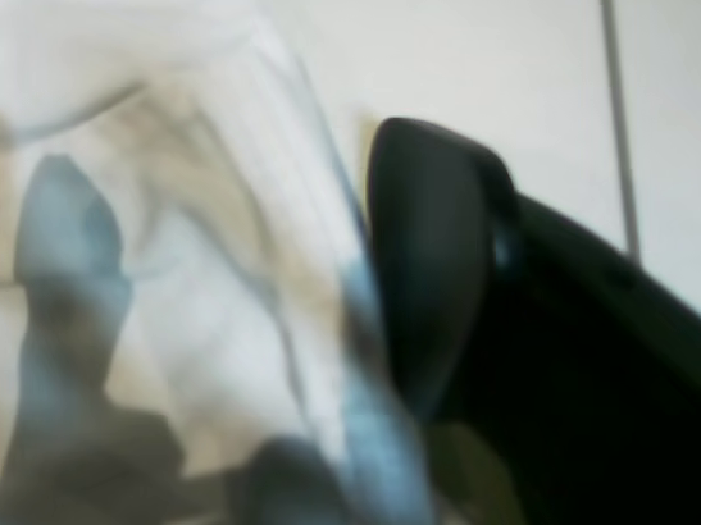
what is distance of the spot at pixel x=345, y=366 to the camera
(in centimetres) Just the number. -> 13.6
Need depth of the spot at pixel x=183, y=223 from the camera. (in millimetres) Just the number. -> 140
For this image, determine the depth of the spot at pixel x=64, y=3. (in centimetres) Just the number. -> 14.2
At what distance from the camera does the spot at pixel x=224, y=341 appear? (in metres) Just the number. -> 0.139
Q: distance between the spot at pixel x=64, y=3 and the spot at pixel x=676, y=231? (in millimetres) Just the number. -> 125
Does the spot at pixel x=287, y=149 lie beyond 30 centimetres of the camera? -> No
